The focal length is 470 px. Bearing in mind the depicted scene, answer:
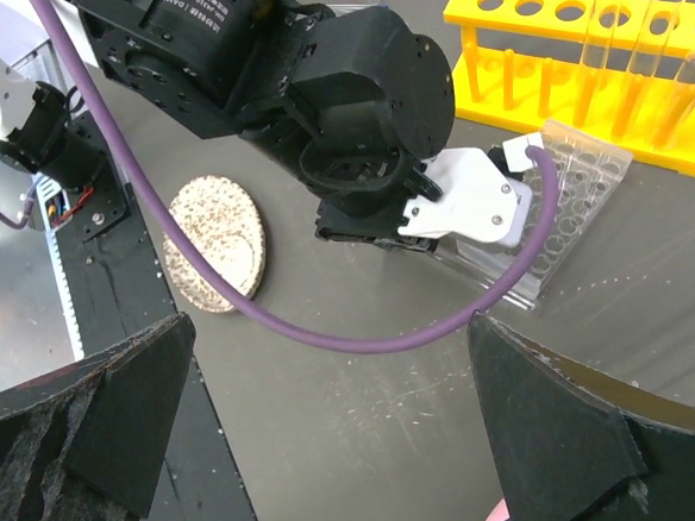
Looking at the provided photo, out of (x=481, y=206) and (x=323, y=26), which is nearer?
(x=323, y=26)

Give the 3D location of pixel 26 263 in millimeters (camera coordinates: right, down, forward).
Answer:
(-400, 4, 571)

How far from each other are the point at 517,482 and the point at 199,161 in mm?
517

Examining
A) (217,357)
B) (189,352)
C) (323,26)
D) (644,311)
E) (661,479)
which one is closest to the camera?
(661,479)

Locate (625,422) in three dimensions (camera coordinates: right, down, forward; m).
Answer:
(0.042, 0.025, 0.070)

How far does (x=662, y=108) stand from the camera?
36.0 cm

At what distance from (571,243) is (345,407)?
0.751 feet

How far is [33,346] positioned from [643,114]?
66.0 centimetres

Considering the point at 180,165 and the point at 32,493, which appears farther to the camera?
the point at 180,165

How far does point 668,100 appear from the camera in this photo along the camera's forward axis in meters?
0.349

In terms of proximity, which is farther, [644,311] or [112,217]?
[112,217]

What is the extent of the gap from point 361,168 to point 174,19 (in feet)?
0.361

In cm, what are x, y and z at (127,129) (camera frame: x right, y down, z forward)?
(-28.9, -17.3, 60.6)

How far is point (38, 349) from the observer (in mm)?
518

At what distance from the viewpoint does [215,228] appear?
0.501 metres

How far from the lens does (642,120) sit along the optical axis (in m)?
0.394

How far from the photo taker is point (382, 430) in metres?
0.386

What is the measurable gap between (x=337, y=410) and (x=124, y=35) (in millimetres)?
319

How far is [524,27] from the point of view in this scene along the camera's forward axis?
37.2 cm

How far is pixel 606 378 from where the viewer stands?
9.4 centimetres

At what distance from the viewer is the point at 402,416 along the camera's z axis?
1.264 feet

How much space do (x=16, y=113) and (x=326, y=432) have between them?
0.432m

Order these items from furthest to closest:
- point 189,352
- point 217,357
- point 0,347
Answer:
1. point 0,347
2. point 217,357
3. point 189,352
